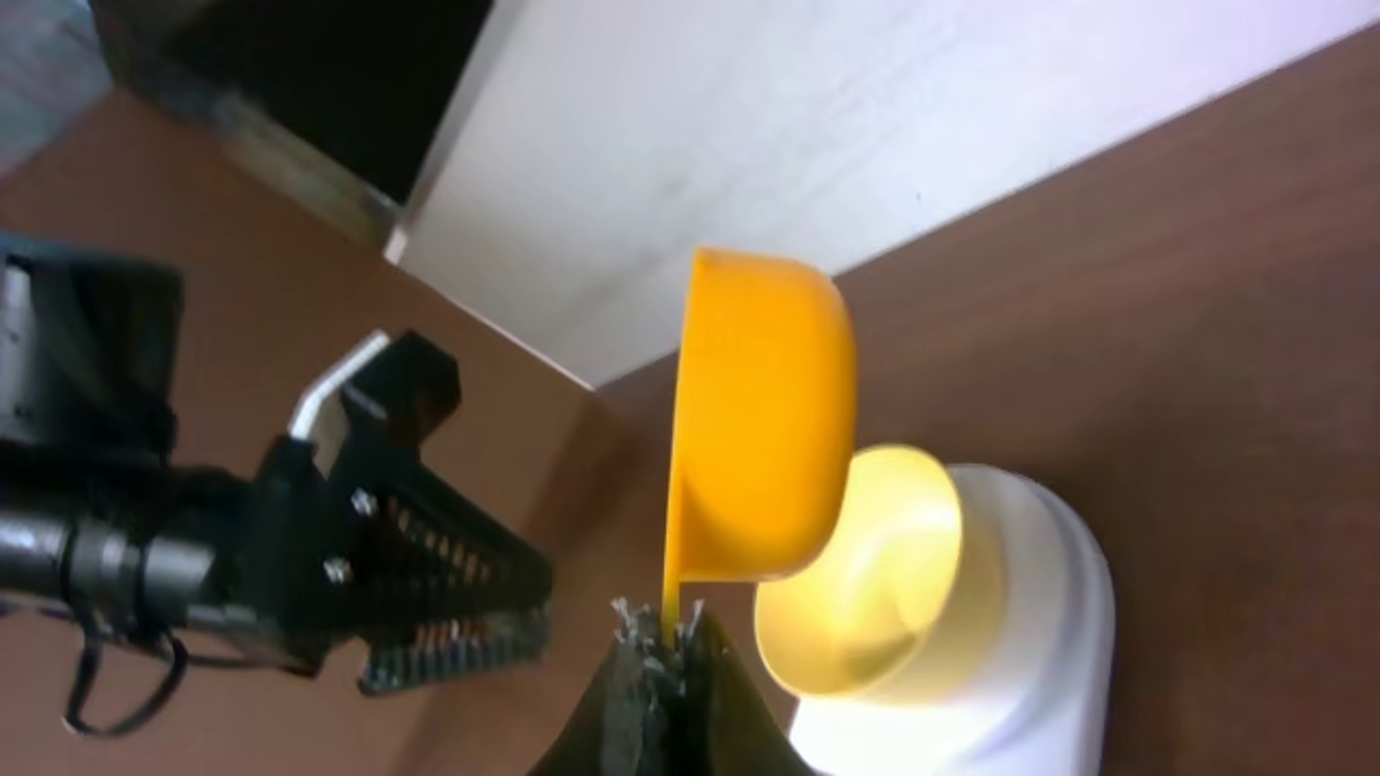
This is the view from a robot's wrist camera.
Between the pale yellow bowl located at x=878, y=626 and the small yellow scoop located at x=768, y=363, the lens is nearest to the small yellow scoop.
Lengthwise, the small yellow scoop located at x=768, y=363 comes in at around 2.0 inches.
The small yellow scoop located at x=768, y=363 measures 1.0 inches across.
